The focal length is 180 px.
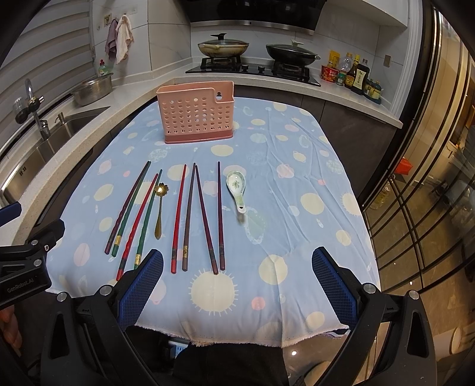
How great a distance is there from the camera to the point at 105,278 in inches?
8.59

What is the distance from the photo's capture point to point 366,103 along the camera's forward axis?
0.745 m

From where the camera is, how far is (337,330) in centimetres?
19.8

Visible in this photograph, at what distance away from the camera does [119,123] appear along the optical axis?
513 millimetres

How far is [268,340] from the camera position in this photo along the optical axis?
0.642ft

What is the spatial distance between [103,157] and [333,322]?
637mm

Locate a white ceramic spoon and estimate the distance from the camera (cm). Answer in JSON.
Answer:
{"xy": [237, 187], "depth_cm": 35.5}

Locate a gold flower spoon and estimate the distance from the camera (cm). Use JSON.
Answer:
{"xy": [159, 208], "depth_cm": 31.7}

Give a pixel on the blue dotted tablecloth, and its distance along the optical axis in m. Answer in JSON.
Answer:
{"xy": [297, 184], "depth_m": 0.372}

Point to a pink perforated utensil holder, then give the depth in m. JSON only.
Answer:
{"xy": [197, 113], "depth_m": 0.399}

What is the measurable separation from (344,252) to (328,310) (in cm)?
10.8

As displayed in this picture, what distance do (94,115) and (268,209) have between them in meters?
0.733

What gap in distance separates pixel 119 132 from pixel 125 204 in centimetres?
34.6

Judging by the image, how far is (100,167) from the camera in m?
0.382

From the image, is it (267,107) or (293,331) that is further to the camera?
(267,107)

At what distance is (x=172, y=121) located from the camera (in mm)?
403

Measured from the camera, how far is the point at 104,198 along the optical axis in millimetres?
321

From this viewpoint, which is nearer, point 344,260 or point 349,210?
point 344,260

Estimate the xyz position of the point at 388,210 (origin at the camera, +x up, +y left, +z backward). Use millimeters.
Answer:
(-77, -979, -910)

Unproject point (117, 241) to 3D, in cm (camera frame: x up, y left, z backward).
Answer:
(-7.1, 20.8, -26.0)

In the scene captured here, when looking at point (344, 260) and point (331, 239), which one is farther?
point (331, 239)
